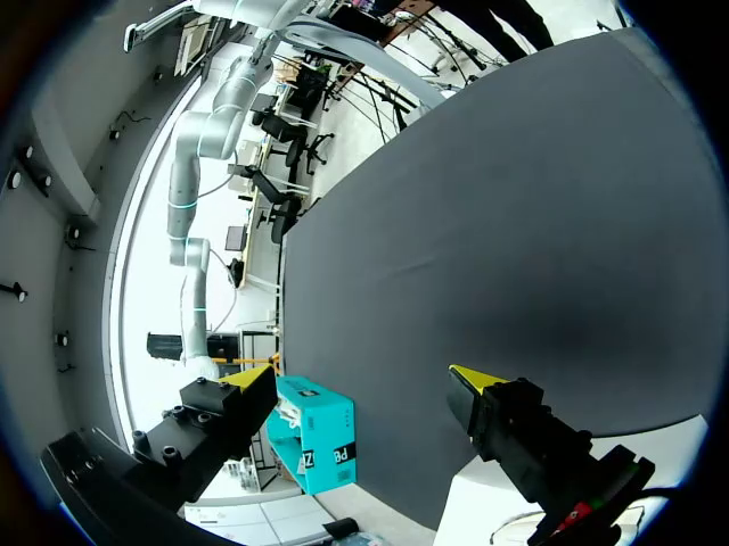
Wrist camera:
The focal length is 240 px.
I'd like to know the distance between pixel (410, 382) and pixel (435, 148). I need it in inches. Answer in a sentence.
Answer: Between pixel (410, 382) and pixel (435, 148), the distance is 19.5 inches.
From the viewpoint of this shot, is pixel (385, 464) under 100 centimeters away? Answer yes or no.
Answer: Yes.
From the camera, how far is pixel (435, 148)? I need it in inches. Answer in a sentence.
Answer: In this image, the depth of pixel (435, 148) is roughly 17.7 inches.
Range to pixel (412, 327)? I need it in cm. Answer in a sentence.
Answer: The z-distance from the camera to pixel (412, 327) is 46.1 centimeters.
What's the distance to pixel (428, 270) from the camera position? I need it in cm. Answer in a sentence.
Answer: The camera sees pixel (428, 270) at a depth of 44.4 centimeters.
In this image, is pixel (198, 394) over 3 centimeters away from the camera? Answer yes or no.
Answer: Yes.
